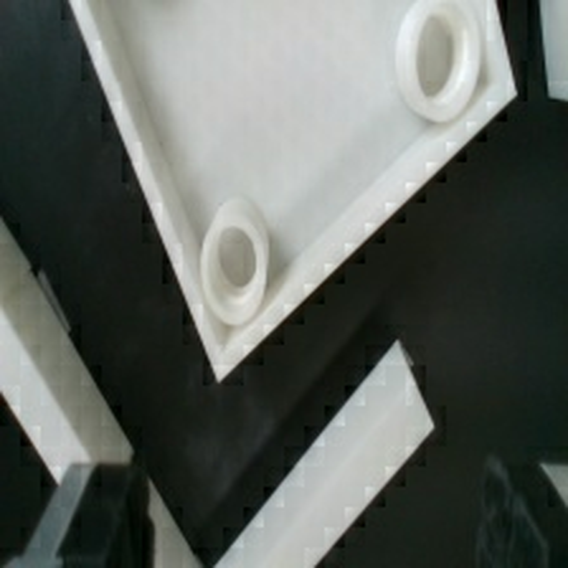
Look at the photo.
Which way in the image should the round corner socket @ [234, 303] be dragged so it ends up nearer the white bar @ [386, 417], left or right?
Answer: right
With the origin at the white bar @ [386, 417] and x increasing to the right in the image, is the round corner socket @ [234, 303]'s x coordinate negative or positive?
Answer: negative
